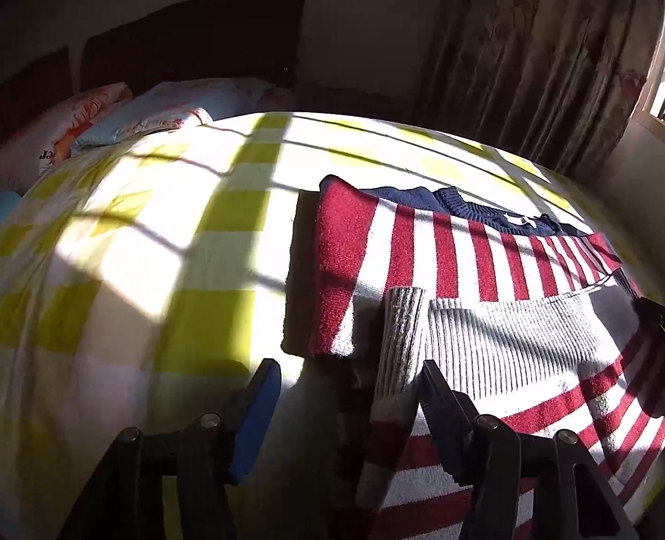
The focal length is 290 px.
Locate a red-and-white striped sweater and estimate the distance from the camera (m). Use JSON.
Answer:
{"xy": [449, 261], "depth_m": 0.183}

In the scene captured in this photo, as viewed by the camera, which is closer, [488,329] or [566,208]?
[488,329]

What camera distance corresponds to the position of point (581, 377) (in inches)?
4.99

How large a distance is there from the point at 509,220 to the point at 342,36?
5.068 ft

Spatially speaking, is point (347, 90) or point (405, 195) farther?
point (347, 90)

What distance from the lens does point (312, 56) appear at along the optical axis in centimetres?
129.1

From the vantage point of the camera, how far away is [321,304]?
0.142 m

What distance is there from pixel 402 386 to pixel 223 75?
1675mm

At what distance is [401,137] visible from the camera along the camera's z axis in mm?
384

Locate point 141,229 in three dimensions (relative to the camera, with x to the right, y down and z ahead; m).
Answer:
(-0.151, -0.033, 0.192)

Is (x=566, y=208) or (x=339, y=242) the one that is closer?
(x=339, y=242)

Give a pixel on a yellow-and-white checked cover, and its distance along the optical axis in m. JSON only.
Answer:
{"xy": [129, 251], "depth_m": 0.176}

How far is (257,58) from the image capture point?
47.18 inches

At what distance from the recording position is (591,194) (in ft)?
1.510

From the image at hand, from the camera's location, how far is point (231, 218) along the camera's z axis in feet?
0.683

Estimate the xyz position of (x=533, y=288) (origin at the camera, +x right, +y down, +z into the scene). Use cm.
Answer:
(14.9, 1.2, 17.9)

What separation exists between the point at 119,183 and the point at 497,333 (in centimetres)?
35.2

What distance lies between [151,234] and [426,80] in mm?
1626

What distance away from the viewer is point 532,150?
2.064ft
